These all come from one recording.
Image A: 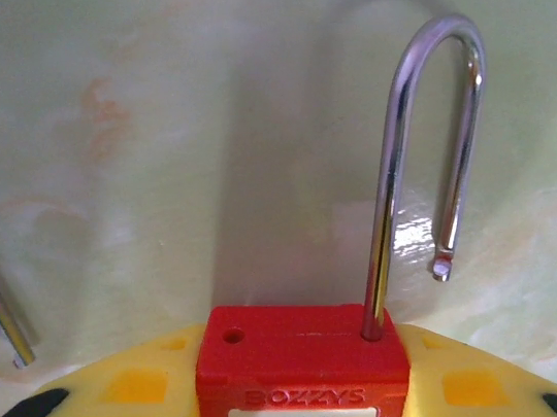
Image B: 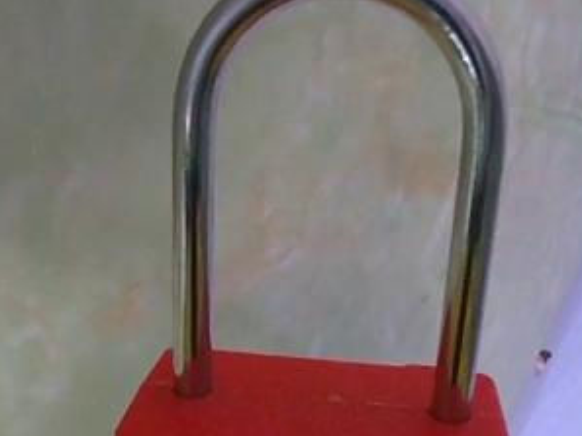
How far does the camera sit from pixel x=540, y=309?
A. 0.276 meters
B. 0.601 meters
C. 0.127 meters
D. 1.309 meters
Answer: B
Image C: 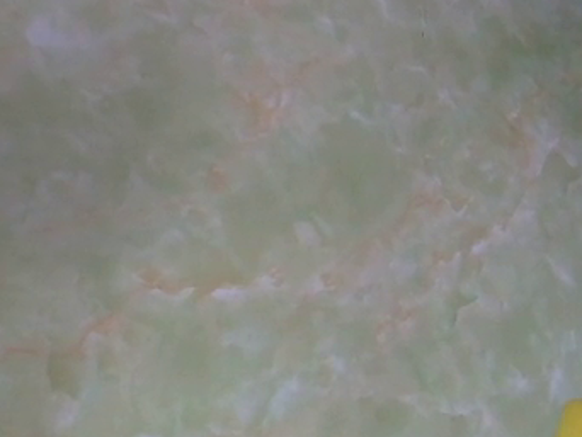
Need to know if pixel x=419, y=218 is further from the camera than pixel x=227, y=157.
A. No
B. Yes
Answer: B
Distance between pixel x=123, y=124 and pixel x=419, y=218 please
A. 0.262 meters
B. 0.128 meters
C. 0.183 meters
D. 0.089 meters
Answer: C
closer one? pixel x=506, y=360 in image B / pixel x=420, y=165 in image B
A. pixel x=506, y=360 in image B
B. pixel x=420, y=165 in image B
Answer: B
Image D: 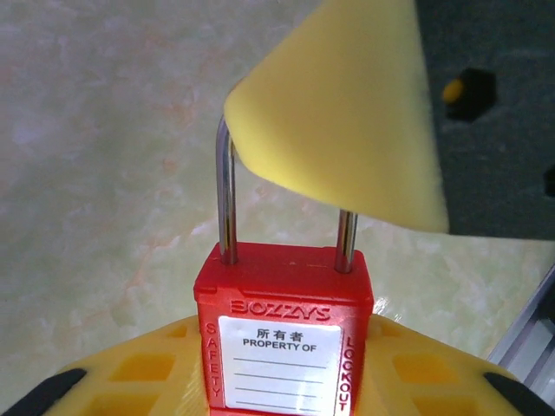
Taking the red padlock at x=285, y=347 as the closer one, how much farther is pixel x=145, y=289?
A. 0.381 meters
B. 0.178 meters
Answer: B
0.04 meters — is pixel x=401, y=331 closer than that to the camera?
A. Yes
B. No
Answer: B
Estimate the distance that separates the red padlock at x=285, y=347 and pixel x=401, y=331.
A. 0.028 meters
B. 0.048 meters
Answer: A
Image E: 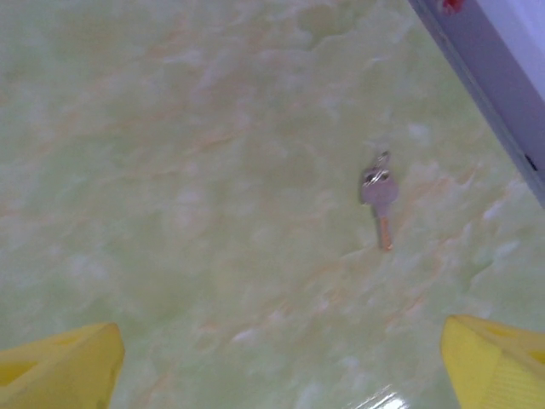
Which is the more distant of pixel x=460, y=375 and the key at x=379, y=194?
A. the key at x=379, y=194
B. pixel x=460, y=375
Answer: A
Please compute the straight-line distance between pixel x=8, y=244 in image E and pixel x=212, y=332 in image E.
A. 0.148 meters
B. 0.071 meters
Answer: A
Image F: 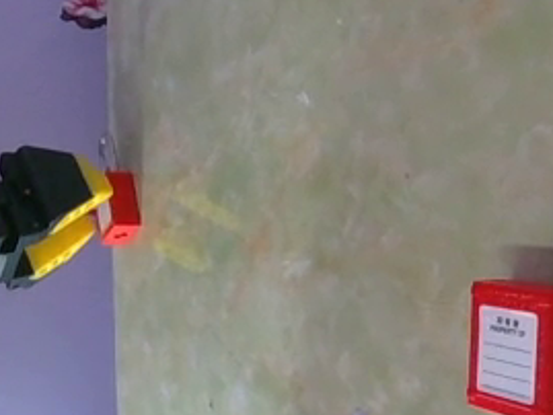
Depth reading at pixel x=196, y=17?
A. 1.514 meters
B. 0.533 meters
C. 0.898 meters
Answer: B
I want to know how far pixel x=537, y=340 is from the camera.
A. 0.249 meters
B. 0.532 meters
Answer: A
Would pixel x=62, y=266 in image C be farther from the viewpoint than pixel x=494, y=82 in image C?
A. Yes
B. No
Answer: B
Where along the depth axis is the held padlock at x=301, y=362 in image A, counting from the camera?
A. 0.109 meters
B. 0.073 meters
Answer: B
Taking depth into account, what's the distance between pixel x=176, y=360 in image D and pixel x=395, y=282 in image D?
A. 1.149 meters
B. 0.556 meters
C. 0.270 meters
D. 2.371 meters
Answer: C
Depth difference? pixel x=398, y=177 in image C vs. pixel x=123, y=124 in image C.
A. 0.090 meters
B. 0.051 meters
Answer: A
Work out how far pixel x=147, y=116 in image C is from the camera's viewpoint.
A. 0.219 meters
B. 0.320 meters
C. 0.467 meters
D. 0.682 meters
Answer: B
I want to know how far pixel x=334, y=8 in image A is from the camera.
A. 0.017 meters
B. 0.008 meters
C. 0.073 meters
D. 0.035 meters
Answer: C
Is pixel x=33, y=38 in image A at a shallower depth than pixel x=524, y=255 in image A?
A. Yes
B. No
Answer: A
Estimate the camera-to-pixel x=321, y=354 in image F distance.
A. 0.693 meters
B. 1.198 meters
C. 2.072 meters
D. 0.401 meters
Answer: D
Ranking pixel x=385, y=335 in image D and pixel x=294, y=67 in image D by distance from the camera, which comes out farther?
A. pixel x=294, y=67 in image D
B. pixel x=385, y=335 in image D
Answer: B
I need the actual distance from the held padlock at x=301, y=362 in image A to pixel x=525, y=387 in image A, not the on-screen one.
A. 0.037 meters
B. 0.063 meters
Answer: A
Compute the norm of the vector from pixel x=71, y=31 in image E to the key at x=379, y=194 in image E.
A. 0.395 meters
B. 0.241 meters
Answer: B
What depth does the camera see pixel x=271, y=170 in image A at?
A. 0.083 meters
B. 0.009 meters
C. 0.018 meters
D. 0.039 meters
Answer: A
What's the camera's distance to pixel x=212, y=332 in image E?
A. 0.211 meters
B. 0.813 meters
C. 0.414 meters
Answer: A
